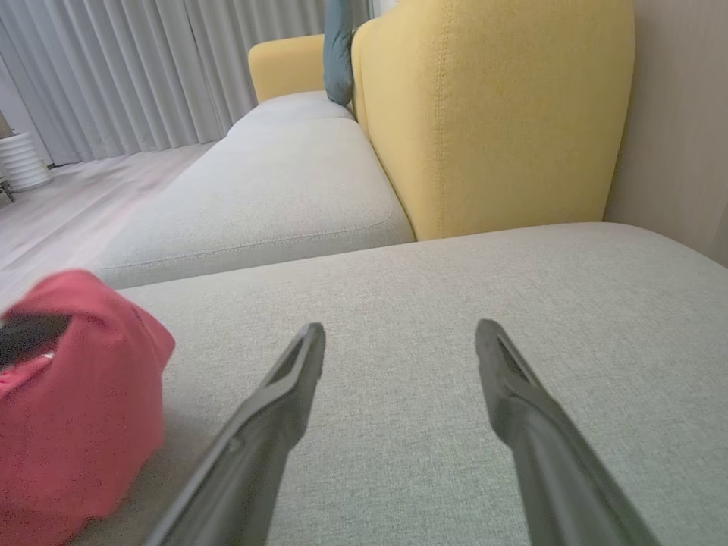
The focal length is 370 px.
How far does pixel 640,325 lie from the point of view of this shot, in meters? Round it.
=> 0.28 meters
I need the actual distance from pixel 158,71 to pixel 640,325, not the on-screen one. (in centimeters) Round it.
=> 409 centimeters
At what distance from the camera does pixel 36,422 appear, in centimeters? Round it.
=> 15 centimeters
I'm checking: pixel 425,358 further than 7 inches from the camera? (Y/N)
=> Y
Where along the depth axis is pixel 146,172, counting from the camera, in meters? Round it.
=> 2.88 meters
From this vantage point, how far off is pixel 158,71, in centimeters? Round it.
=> 340 centimeters
